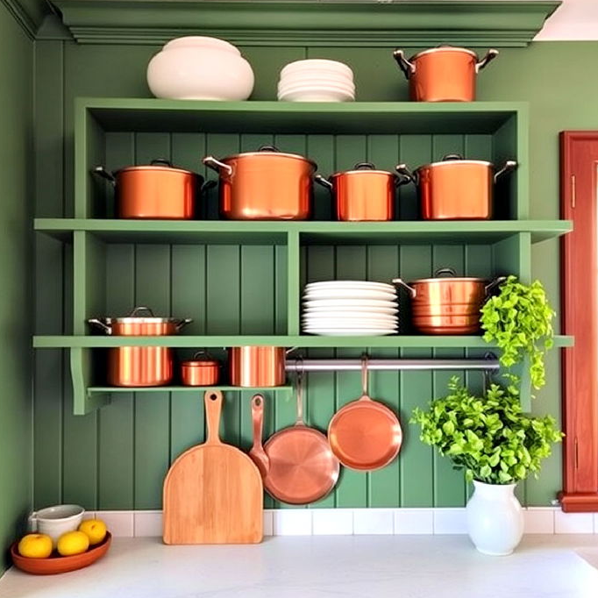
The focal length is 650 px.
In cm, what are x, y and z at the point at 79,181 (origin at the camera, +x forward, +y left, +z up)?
(161, 54, 29)

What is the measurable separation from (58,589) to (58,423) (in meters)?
0.47

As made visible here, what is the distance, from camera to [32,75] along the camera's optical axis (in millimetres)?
1826

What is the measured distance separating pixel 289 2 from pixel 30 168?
845mm

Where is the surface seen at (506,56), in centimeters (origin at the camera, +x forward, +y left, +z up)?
(192, -61, 71)

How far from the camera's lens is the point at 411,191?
189 cm

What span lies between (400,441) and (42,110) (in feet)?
4.54

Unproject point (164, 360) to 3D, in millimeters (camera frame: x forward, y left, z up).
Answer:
(1667, 343, -157)

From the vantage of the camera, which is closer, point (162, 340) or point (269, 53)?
point (162, 340)

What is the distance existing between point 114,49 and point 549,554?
1829mm

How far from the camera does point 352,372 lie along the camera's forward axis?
1886 mm

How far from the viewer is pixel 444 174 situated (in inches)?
64.6

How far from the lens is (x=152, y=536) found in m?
1.85

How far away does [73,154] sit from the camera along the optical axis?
1859mm

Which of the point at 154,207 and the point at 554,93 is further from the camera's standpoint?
the point at 554,93

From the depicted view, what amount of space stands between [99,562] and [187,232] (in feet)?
2.85

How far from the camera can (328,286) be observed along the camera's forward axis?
1.64 metres

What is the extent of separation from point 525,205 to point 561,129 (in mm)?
429

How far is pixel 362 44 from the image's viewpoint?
1883mm

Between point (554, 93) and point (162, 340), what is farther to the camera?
point (554, 93)

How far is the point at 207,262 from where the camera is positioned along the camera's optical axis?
1.87 m
